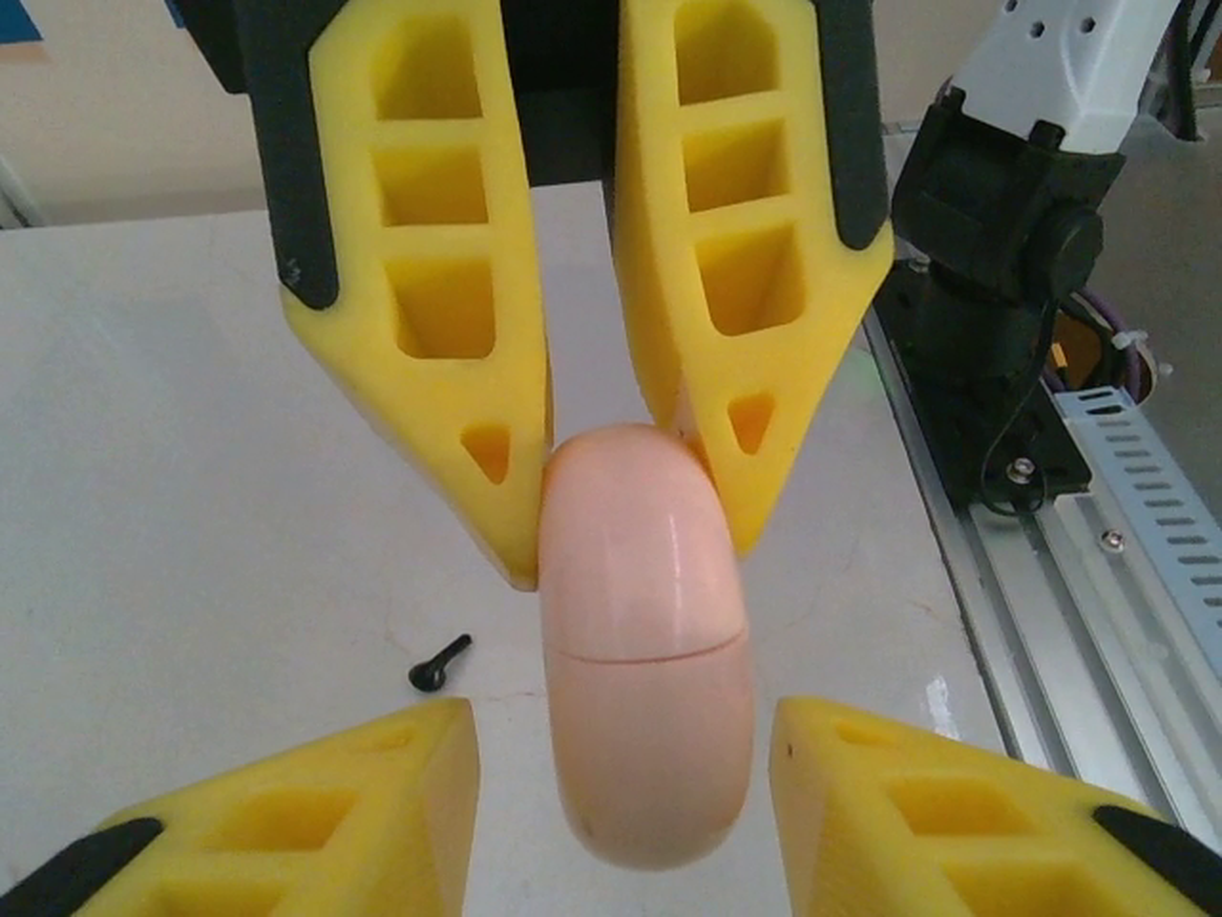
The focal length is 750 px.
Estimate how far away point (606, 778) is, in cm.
6.7
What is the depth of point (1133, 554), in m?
0.348
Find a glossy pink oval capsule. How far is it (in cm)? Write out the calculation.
Location: (640, 650)
Opposite edges: (626, 424), (666, 867)
Span in pixels = √((666 - 626)² + (867 - 424)²) = 445 px
True span ≈ 4.3 cm
Depth = focal length × true span / span in pixels = 750 × 4.3 / 445 = 7.2 cm
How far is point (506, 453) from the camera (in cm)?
7.8
